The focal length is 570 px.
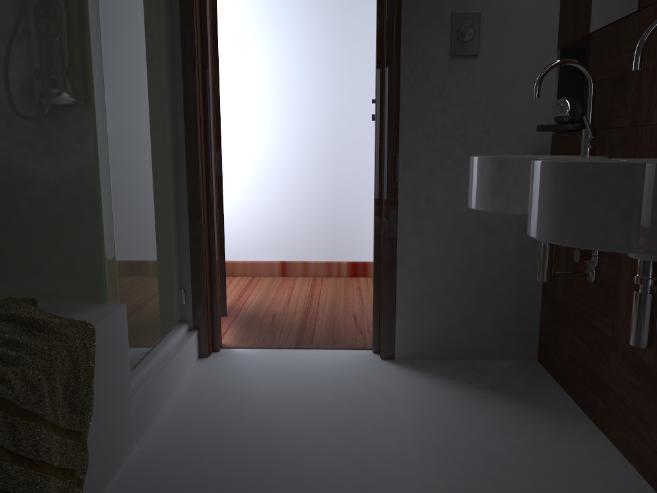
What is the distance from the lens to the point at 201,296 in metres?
2.42

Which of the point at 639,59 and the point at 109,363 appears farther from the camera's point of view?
the point at 109,363

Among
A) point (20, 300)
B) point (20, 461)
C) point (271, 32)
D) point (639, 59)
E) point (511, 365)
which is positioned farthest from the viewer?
point (271, 32)

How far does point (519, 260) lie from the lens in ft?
7.72

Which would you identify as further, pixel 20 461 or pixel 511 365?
pixel 511 365

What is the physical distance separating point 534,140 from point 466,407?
1080 mm

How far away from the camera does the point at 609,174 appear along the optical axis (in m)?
1.05

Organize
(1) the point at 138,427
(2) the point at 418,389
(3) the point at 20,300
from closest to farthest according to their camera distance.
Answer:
1. (3) the point at 20,300
2. (1) the point at 138,427
3. (2) the point at 418,389

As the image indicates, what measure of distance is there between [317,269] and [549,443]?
2.40 meters

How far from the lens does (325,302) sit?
333 centimetres

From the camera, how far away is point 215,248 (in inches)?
96.9

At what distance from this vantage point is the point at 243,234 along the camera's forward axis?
3982 millimetres

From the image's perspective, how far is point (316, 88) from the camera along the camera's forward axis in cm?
380

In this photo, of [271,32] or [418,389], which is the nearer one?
[418,389]

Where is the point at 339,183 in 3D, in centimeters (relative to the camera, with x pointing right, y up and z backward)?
(8, 43, -390)

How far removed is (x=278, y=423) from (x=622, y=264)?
3.87 feet

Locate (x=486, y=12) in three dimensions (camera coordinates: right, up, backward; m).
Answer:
(0.61, 0.90, -2.19)

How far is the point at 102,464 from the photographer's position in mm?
1486

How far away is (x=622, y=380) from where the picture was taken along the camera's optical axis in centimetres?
168

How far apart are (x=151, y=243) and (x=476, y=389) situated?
1313 millimetres

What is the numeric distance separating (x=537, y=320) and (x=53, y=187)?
1.89 m

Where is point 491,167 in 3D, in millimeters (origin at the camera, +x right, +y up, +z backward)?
(493, 237, -1718)

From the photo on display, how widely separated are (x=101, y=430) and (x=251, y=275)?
2544mm
